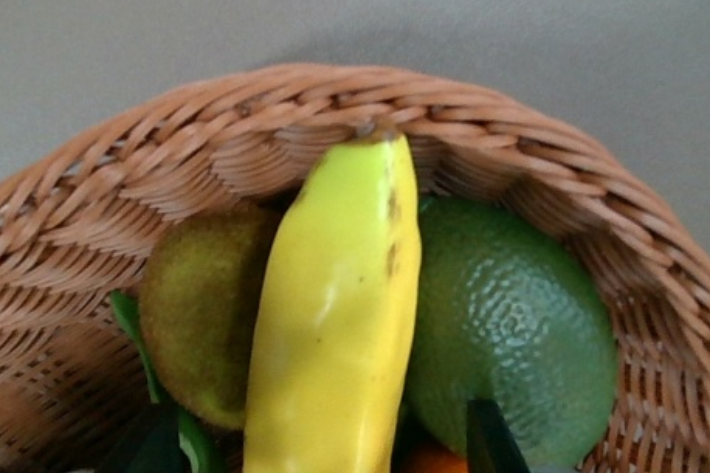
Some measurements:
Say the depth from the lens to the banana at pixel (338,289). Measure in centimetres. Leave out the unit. 13.3
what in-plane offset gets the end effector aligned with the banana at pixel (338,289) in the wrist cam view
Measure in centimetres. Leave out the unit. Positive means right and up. 0.5, 4.4
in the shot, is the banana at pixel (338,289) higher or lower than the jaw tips higher
